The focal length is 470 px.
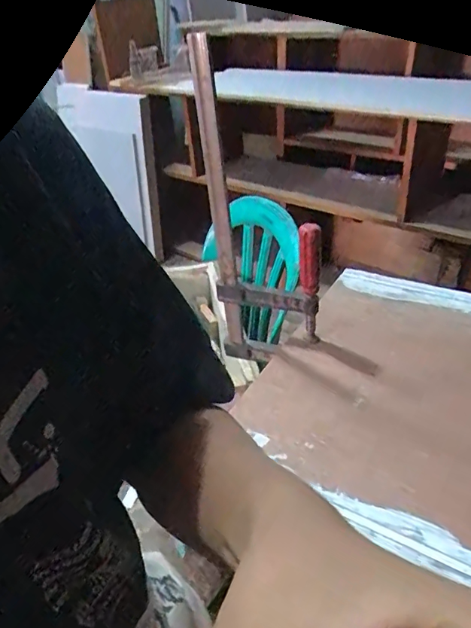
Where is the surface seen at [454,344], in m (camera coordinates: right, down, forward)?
(0.317, 0.044, 0.677)

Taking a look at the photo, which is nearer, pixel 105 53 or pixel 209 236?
pixel 209 236

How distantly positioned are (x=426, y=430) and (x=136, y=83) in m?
2.008

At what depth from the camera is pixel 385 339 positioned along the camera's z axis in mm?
743

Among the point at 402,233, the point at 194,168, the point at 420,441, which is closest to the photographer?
the point at 420,441

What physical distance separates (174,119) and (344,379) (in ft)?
6.207

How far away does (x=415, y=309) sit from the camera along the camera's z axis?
74.2 cm

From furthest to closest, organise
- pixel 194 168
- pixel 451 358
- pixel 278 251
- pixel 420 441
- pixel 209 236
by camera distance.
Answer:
pixel 194 168
pixel 209 236
pixel 278 251
pixel 451 358
pixel 420 441

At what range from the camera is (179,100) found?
85.50 inches

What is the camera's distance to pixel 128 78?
81.15 inches

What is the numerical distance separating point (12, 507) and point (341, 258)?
6.830ft

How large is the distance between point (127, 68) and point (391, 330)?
1.855 m

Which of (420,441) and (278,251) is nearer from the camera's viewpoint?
(420,441)

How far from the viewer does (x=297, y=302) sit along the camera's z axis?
68.5 cm

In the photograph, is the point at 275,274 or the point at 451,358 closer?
the point at 451,358

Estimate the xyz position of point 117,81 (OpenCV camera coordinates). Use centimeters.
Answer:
(-52.3, -103.1, 207.3)

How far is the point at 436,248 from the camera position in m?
1.730

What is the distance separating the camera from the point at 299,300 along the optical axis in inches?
26.83

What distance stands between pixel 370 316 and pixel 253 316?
0.194 meters

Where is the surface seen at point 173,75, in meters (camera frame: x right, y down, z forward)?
(-0.267, -1.023, 2.004)

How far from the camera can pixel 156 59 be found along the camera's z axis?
2.055 meters

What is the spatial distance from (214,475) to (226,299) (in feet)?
1.679

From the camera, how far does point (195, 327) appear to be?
1.157 feet
